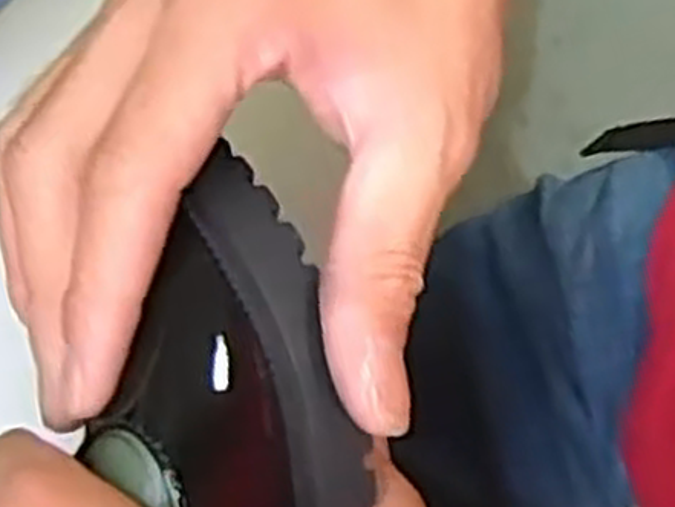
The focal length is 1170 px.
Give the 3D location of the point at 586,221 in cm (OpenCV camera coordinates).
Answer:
(11.7, -1.5, 55.0)

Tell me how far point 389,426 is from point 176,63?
0.295 feet

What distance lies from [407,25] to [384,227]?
1.84 inches

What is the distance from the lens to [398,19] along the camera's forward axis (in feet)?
0.87

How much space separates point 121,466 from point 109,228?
0.172ft

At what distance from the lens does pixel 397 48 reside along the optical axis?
0.27 metres

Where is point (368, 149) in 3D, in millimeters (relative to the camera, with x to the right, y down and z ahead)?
(7, -24, 271)

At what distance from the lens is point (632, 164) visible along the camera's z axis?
1.855 feet

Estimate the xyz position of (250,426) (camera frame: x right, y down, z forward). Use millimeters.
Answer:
(-24, 47, 327)

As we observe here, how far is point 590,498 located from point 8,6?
1.048 feet

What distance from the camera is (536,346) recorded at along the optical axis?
527 mm

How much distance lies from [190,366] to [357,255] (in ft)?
0.25

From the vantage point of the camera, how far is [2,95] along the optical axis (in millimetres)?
392

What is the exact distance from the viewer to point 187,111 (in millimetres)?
247

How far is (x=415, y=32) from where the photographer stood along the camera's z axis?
0.877ft

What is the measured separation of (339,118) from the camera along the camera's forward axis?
0.28 metres

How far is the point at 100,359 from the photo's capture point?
0.26 meters
